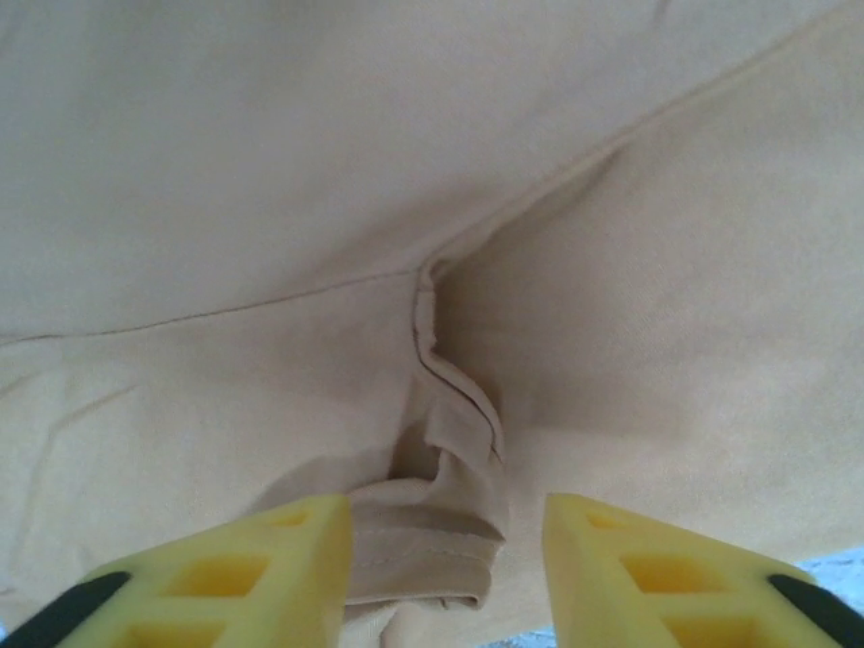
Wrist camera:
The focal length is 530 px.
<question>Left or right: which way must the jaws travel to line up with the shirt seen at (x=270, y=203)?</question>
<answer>left</answer>
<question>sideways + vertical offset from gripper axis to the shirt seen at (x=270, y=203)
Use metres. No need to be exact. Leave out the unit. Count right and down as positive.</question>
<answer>(-0.04, -0.05)</answer>
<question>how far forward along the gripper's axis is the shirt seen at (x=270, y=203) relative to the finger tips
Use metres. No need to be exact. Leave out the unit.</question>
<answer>0.04</answer>
